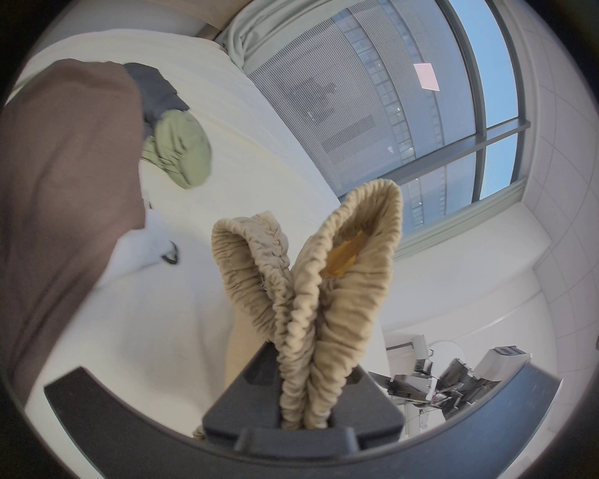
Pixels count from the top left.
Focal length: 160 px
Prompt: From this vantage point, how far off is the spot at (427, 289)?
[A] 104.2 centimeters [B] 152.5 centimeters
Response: B

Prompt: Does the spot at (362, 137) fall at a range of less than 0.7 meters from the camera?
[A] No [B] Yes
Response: A

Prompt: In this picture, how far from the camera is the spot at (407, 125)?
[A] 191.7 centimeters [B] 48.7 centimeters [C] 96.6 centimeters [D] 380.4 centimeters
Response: C

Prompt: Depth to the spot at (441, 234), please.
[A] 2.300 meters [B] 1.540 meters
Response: B

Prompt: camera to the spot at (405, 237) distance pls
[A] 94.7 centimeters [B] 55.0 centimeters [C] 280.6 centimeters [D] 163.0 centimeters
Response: D

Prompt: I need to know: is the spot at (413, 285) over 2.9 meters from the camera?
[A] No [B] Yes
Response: A

